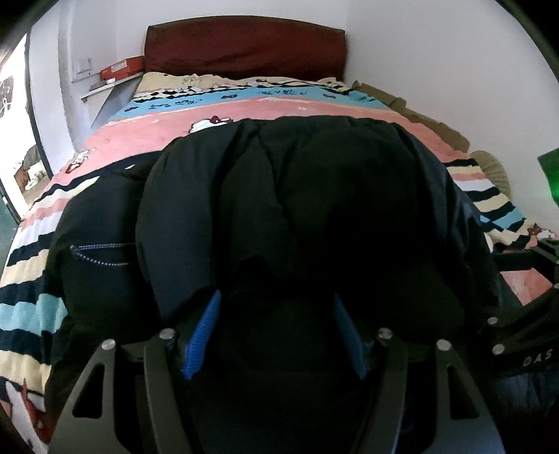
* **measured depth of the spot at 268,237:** 105 millimetres
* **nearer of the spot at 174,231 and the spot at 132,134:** the spot at 174,231
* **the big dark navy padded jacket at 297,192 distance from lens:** 111 millimetres
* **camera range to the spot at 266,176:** 114 millimetres
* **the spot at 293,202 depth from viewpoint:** 111 millimetres
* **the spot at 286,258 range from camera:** 106 millimetres
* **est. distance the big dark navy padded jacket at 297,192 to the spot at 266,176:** 19 millimetres
